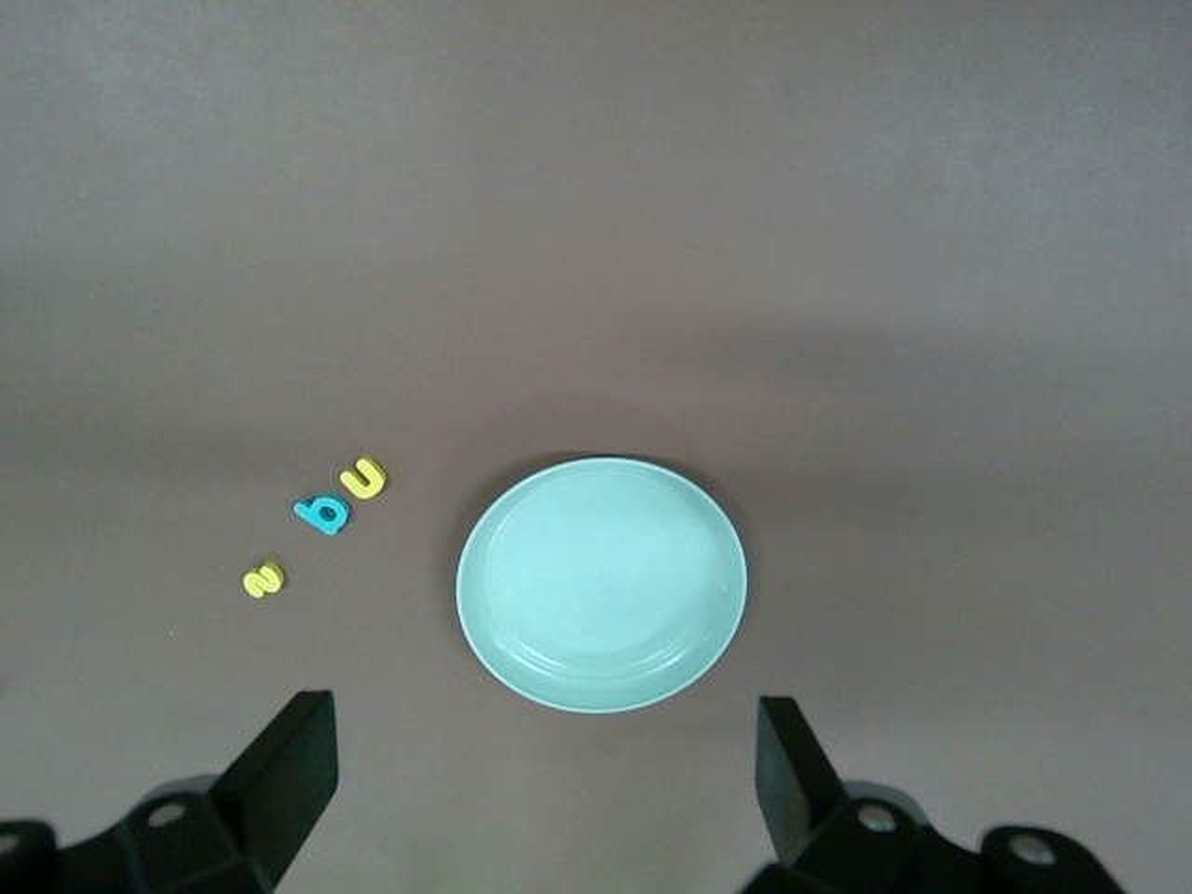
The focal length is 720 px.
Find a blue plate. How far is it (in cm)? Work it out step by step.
Location: (602, 582)
Edges: (457, 585), (745, 585)
Apparent size = 745 - 457 = 288 px
Real size ≈ 19.9 cm
Distance = focal length × real size / apparent size = 720 × 19.9 / 288 = 49.7 cm
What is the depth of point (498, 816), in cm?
58.8
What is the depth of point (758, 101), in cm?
41.7
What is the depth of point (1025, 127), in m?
0.430
